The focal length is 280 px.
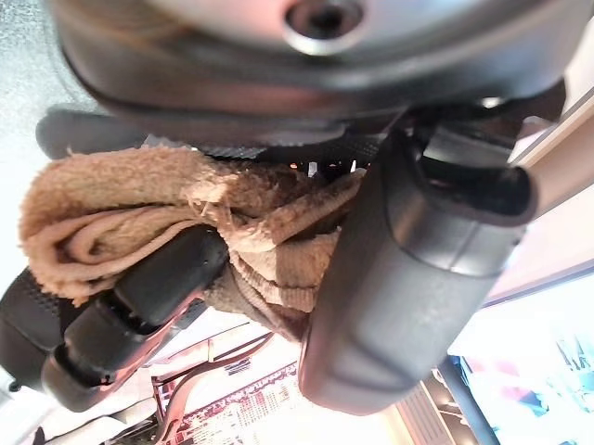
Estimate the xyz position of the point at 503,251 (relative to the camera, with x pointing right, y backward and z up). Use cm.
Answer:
(3.7, -5.5, -0.4)

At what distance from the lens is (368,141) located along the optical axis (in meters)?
0.07

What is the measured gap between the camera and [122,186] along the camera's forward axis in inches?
3.46

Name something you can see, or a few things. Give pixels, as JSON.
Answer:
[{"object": "cloth", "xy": [139, 209]}]

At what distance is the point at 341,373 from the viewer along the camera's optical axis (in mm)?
84

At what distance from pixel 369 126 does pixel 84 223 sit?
9.1cm

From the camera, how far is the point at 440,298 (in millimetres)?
62

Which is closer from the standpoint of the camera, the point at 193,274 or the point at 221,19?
the point at 221,19

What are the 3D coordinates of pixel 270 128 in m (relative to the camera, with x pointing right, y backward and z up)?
(-0.009, -0.062, 0.023)

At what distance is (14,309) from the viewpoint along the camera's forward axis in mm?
156

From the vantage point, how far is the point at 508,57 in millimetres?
46

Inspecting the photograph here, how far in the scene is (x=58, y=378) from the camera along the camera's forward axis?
0.10 meters

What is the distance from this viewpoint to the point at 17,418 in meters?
0.15

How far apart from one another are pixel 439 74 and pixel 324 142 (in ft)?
0.10

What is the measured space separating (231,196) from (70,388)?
91mm

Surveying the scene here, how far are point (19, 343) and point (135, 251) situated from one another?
0.14 metres

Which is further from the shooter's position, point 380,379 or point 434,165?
point 380,379
